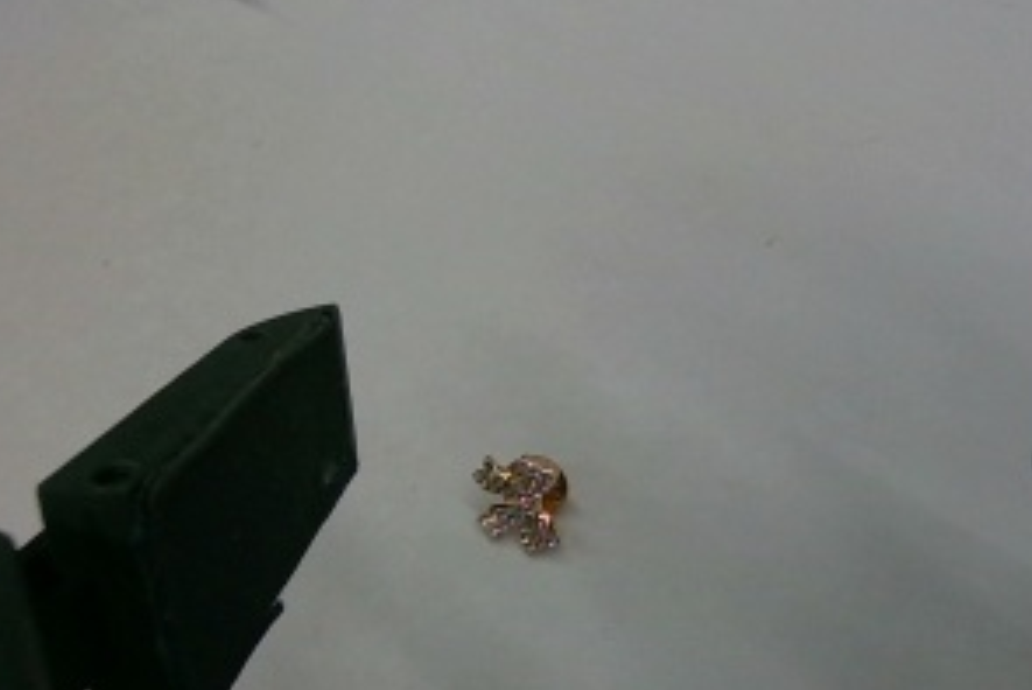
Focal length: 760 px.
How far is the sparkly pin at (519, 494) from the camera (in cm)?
12.2
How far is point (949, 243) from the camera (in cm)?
15.9
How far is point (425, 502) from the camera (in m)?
0.13
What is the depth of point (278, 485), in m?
0.07
